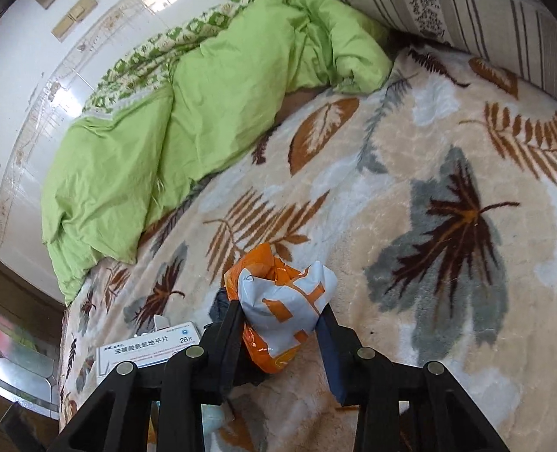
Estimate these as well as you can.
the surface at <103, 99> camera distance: 39.5 centimetres
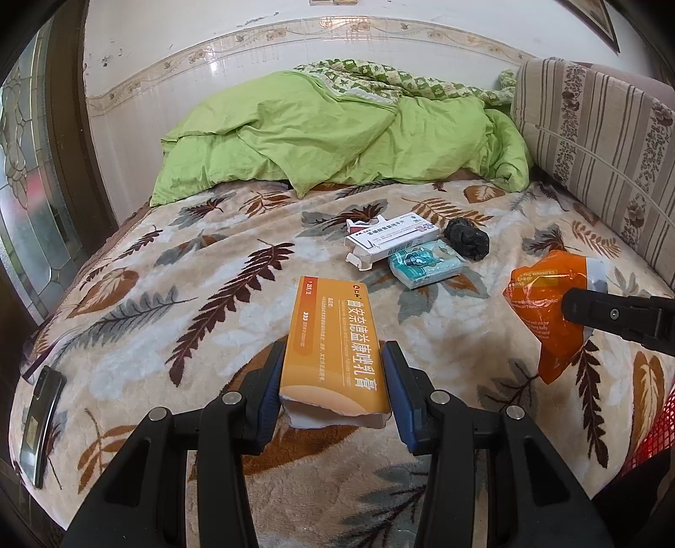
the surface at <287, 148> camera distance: 50.5 centimetres
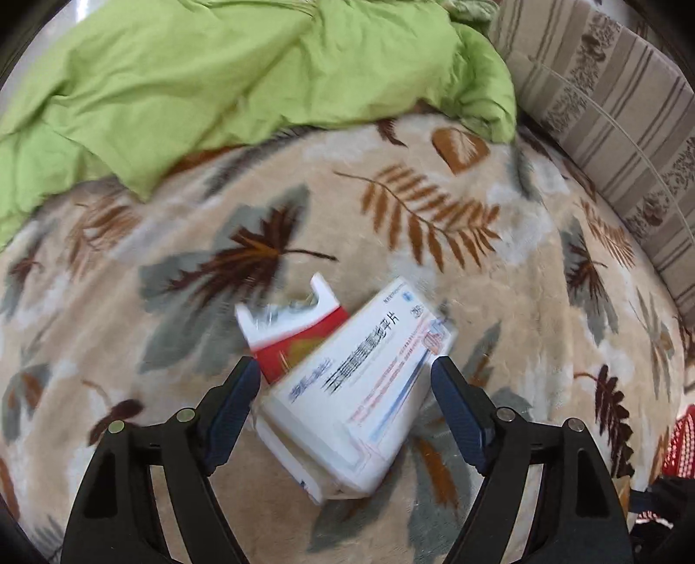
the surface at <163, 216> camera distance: 19.8 centimetres
